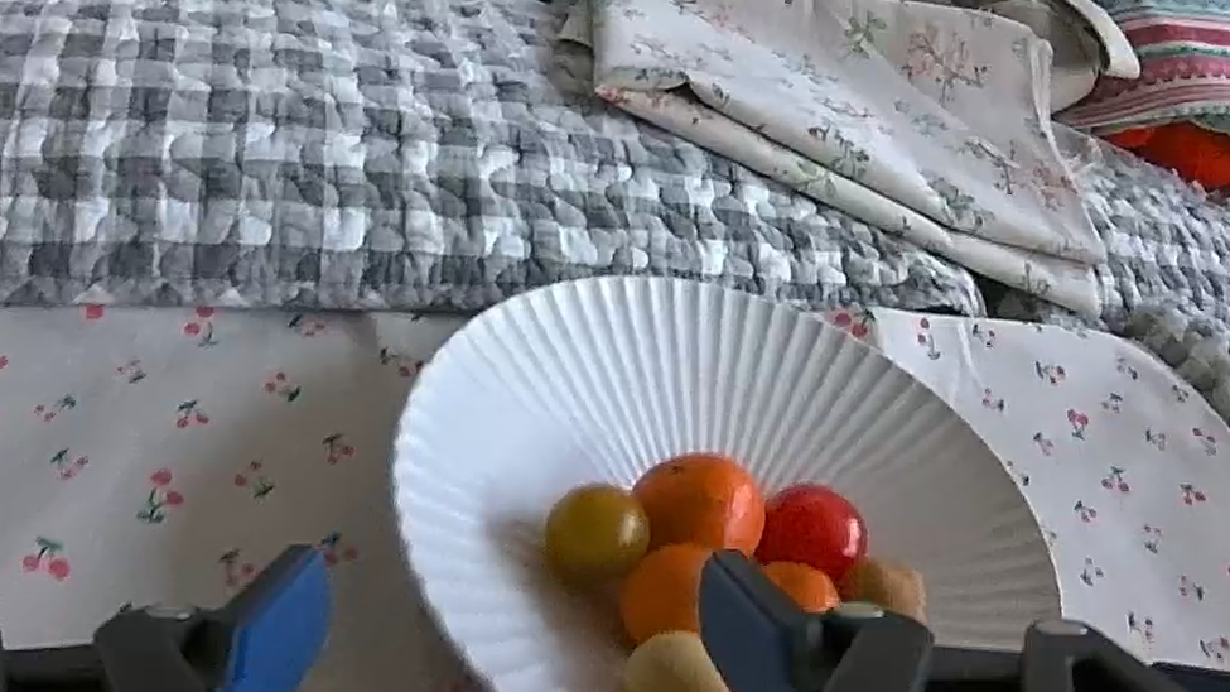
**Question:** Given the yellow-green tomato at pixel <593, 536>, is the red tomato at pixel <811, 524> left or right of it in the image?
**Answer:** Right.

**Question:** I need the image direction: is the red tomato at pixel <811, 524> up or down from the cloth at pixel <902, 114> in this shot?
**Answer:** Down.

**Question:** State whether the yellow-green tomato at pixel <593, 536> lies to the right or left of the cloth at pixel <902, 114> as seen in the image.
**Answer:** Left.

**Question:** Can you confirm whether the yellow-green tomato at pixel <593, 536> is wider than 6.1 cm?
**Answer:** No.

